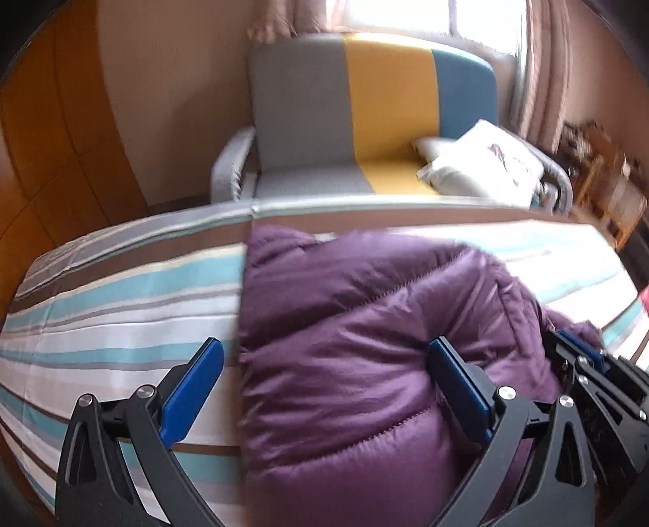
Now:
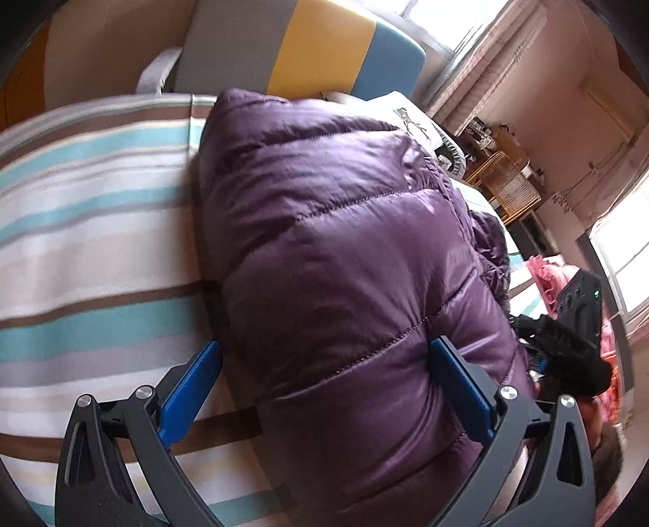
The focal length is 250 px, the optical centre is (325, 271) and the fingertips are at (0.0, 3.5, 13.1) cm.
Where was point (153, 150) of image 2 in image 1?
[212, 291]
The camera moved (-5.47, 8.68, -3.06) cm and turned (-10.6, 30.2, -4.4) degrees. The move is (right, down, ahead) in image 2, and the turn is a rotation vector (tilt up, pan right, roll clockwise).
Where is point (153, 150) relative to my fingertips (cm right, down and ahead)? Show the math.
In image 1: (212, 291)
Lens distortion: too large to triangulate
Depth ≈ 17.6 cm
Right of the camera ≈ -16.4 cm
Down from the camera ≈ -11.6 cm
Offset = (right, down, depth) − fingertips = (-16.4, -11.6, 17.6) − (0.0, 3.5, 13.1) = (-16.4, -15.1, 4.5) cm
Between the fingers? no
